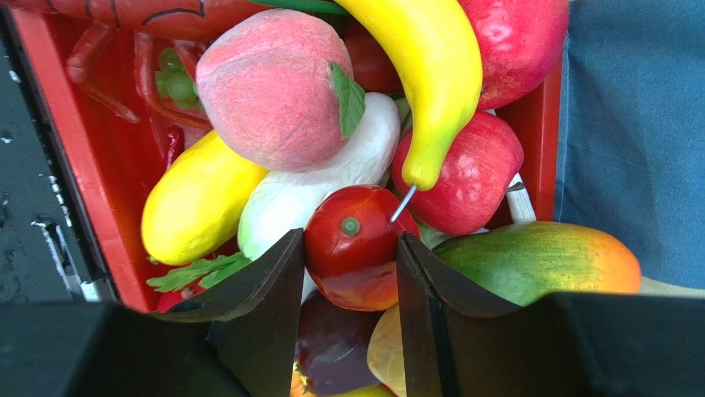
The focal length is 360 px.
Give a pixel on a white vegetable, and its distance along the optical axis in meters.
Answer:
[323,182], 0.199 meters

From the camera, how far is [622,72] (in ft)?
0.662

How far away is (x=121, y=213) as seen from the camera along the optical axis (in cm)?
20.7

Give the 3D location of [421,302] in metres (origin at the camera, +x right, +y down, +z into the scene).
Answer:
(0.018, 0.026, 0.088)

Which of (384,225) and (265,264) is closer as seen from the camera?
(265,264)

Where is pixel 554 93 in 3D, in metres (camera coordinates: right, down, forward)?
(0.133, -0.067, 0.226)

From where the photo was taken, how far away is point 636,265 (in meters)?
0.201

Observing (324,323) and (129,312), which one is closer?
(129,312)

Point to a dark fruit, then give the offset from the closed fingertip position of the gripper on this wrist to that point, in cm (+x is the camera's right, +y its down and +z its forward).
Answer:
(331,356), offset (-0.9, 7.8, 6.3)

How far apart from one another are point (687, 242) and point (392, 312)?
0.172m

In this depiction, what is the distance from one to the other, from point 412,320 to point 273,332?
0.128 ft

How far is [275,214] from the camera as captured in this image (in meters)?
0.195

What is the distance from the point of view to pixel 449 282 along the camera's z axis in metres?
0.089

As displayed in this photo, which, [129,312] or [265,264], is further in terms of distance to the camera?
[265,264]

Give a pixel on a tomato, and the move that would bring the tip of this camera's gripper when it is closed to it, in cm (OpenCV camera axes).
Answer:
(356,265), offset (0.4, 0.9, -1.2)

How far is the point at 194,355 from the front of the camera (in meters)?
0.053

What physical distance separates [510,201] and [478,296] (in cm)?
19.3

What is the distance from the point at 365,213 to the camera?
13.9cm

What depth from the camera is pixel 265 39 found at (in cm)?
15.2

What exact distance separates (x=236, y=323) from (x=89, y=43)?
181 mm

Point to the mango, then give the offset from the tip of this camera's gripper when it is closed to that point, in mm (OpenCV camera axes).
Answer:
(537, 261), offset (105, 18, 45)
